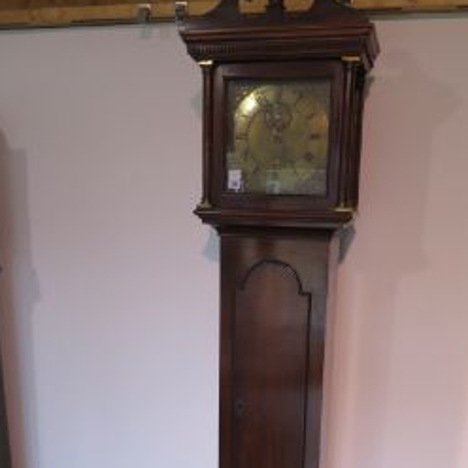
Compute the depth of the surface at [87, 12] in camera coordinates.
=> 215 cm.
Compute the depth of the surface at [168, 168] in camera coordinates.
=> 221 cm.
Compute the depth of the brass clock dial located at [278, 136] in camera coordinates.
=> 185 cm.
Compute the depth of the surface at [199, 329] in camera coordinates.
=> 226 cm.
